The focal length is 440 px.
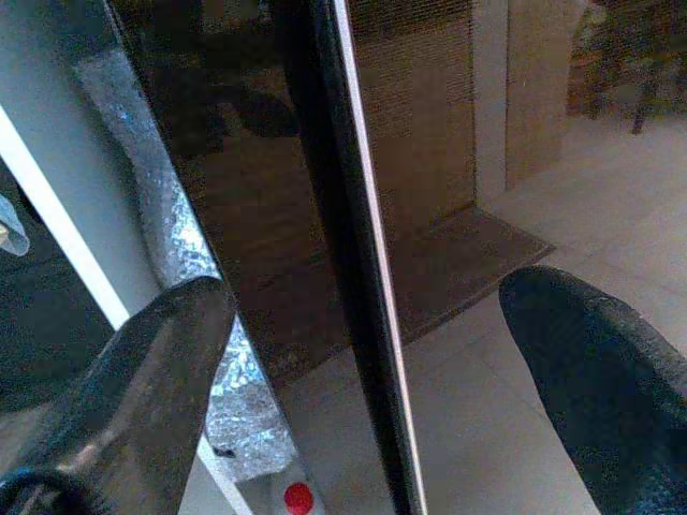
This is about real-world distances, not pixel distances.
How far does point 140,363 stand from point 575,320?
0.07 m

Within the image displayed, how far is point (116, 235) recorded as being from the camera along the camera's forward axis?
0.40 metres

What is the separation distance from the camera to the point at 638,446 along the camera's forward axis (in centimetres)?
6.4

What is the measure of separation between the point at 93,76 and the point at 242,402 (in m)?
0.30

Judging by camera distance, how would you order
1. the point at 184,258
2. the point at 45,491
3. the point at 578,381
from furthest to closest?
the point at 184,258
the point at 578,381
the point at 45,491

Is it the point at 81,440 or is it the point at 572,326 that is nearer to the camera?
the point at 81,440

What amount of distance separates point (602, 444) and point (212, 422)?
40.1cm

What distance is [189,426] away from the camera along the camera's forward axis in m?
0.07

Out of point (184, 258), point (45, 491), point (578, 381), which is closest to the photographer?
point (45, 491)

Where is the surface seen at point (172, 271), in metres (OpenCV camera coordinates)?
(-0.141, 0.013, 0.356)

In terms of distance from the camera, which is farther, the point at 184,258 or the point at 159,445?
the point at 184,258

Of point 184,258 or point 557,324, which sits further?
point 184,258

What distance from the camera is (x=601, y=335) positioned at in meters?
0.07

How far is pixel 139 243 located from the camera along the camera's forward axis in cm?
43.2

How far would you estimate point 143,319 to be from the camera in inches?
2.94

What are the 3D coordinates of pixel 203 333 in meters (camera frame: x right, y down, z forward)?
(-0.027, 0.015, 0.082)

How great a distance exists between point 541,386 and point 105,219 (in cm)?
39.6

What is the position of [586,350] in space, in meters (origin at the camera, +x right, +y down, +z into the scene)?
(0.041, 0.016, 0.073)

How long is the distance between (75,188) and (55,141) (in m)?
0.04

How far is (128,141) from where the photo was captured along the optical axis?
0.35 metres

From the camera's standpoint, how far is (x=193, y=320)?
80 millimetres

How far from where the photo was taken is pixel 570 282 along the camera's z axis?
0.08 meters

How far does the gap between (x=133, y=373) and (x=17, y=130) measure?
332 mm
